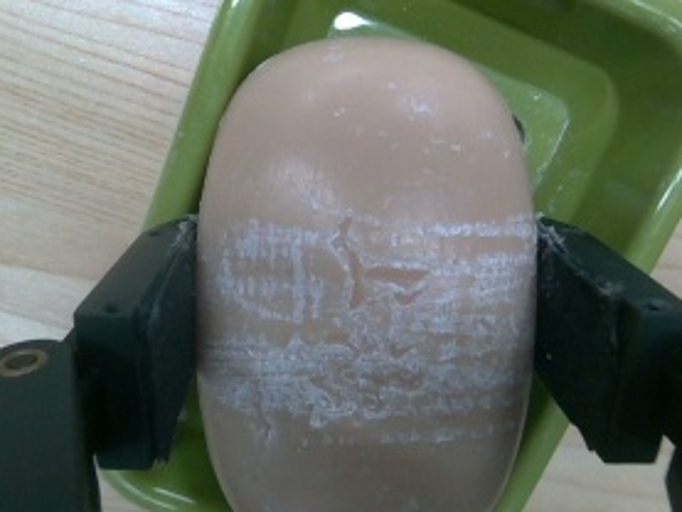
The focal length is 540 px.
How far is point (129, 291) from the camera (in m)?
0.071
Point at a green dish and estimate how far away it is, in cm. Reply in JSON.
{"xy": [599, 57], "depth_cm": 10.9}
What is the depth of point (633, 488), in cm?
15.2
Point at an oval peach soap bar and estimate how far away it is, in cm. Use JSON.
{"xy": [368, 225], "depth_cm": 7.5}
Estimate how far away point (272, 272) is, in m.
0.077
